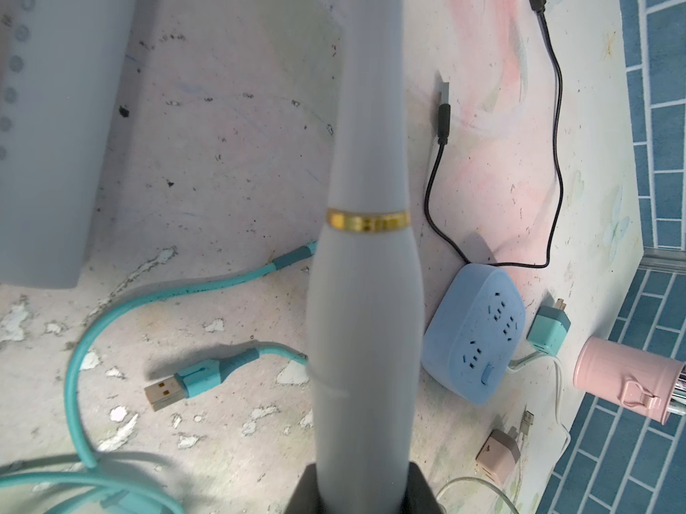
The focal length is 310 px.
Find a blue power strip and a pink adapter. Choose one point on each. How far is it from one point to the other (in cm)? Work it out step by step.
Blue power strip: pixel (476, 338), depth: about 23.9 cm
Pink adapter: pixel (499, 454), depth: about 34.7 cm
Offset in the image plane: about 15.3 cm
Depth offset = 34.7 - 23.9 = 10.8 cm
Distance = sqrt(offset in the image plane^2 + depth offset^2) = sqrt(15.3^2 + 10.8^2) = 18.7 cm
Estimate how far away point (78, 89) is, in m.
0.10
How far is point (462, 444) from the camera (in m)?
0.33
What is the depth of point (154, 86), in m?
0.12
